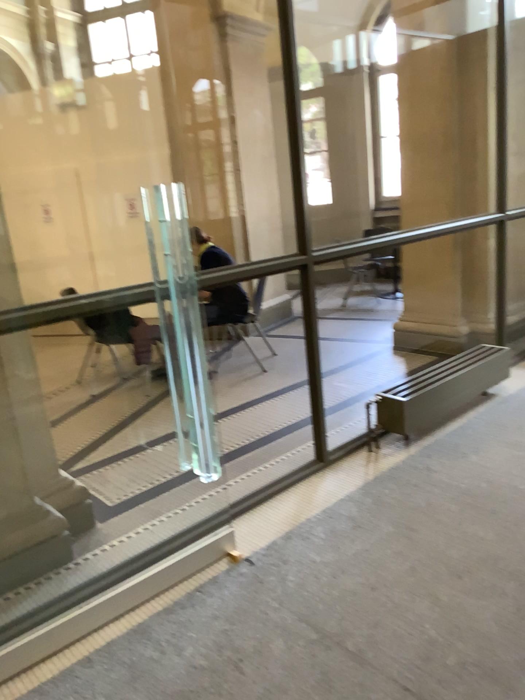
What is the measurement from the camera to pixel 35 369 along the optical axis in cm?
270

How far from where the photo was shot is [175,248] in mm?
2117

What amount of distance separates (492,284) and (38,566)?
350 cm

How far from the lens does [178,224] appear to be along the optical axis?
212 centimetres

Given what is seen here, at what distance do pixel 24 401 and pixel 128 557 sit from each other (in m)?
0.83

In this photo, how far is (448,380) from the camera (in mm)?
3473

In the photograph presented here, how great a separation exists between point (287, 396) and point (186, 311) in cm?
229

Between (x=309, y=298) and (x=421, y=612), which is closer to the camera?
(x=421, y=612)

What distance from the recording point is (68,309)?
2.12 m

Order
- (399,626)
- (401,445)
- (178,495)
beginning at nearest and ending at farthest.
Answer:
(399,626)
(178,495)
(401,445)

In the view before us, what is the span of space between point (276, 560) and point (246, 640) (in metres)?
0.44

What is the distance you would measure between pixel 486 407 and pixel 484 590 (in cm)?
184

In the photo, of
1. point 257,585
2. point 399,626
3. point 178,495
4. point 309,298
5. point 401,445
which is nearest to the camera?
point 399,626

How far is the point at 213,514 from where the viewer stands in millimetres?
2777

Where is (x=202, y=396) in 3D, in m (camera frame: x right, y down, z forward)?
(-0.24, 0.19, 2.27)

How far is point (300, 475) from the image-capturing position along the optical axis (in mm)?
3053

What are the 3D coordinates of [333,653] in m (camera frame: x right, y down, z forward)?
(0.23, 0.99, 1.89)

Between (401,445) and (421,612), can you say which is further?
(401,445)

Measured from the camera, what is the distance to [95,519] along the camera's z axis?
2861 millimetres

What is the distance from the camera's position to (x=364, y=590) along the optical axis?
216cm

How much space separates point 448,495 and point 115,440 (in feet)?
7.06

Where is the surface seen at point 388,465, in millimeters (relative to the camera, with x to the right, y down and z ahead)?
(667, 625, 3096)
